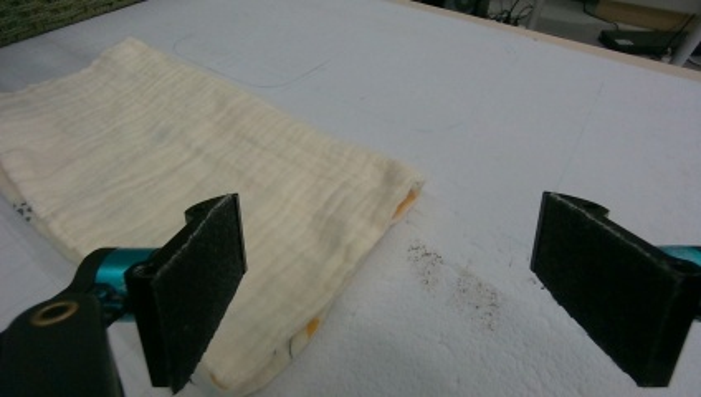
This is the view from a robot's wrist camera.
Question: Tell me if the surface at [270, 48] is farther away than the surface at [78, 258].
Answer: Yep

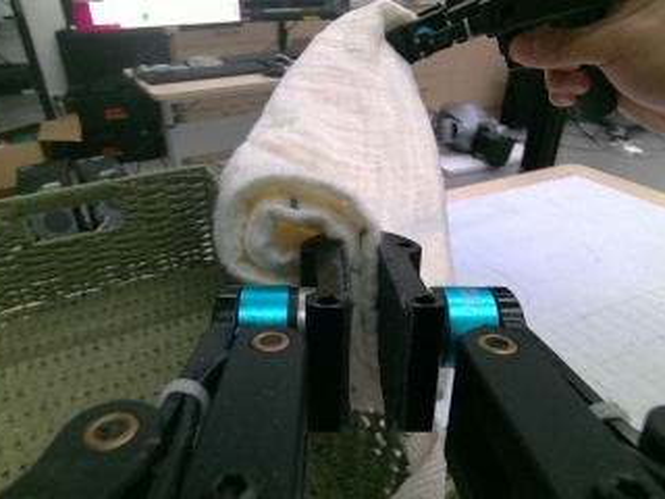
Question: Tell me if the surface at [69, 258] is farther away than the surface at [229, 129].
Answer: Nope

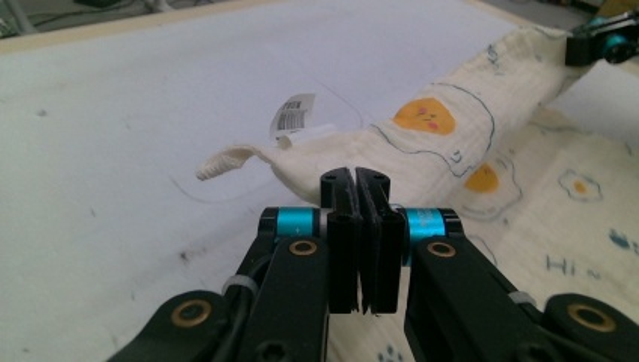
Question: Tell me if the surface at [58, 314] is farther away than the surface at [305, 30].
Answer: Nope

